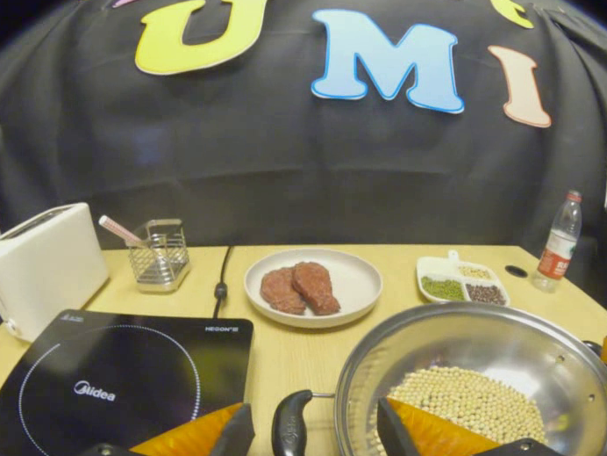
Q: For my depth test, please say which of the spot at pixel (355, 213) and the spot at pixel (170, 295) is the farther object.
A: spot at pixel (355, 213)
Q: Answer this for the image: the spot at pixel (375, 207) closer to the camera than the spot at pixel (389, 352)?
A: No.
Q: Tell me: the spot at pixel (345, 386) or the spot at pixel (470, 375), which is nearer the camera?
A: spot at pixel (345, 386)
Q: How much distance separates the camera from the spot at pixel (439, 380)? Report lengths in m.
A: 0.227
